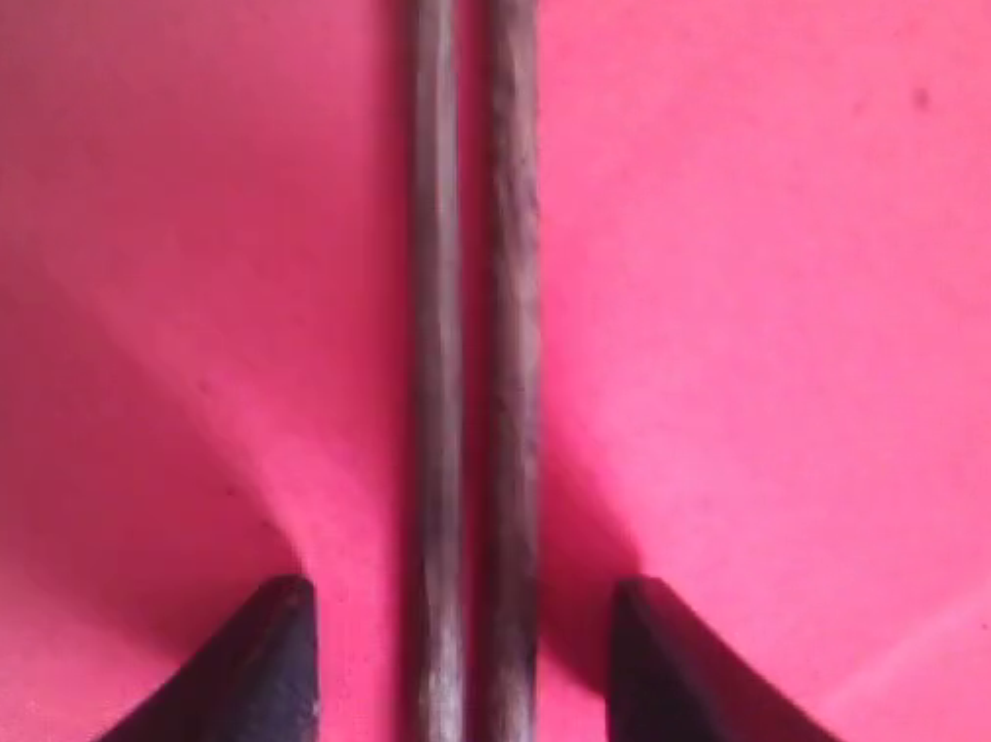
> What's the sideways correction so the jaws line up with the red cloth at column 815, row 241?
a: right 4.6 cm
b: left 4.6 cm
a
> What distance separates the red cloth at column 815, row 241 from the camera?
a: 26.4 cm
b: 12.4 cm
b
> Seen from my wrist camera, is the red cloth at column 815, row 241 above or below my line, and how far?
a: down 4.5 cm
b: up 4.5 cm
b
